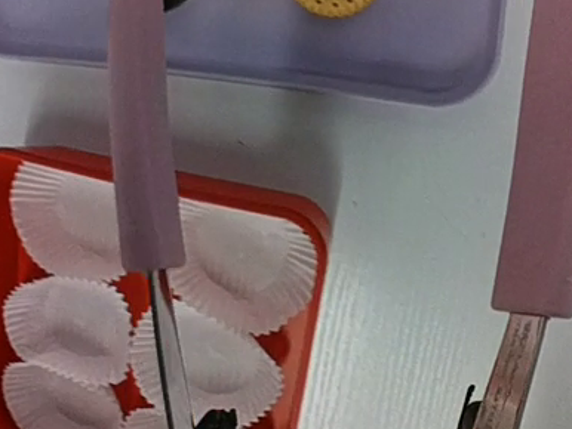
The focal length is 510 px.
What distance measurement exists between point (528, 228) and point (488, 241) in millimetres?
192

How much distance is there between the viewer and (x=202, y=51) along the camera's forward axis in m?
0.25

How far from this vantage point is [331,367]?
27.3 cm

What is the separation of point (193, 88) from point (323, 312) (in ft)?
0.45

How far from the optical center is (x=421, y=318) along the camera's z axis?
10.37 inches

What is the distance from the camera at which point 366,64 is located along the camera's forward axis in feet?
0.80

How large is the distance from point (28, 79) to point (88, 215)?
0.304 ft

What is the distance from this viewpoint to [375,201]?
0.844 feet

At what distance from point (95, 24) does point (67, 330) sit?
179mm

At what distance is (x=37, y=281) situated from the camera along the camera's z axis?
0.25 metres

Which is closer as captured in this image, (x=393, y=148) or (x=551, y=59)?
(x=551, y=59)

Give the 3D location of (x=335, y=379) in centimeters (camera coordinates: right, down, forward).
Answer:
(2.6, 9.3, 27.4)

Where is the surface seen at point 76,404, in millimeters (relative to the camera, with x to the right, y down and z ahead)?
(-136, 123, 296)

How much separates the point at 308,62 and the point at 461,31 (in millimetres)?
80

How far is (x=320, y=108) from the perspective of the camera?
0.25 meters

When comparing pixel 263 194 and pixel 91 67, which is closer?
pixel 263 194

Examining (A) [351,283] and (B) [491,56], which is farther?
(A) [351,283]

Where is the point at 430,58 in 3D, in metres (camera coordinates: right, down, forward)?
(0.072, -0.079, 0.241)

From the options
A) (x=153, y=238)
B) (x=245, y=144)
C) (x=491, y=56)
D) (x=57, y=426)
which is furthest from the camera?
(x=57, y=426)

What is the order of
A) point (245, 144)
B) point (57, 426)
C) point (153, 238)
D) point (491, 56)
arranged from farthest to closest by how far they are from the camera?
point (57, 426), point (245, 144), point (491, 56), point (153, 238)

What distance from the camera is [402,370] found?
269 mm

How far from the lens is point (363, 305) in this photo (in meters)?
0.27

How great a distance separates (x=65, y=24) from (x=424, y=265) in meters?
0.24
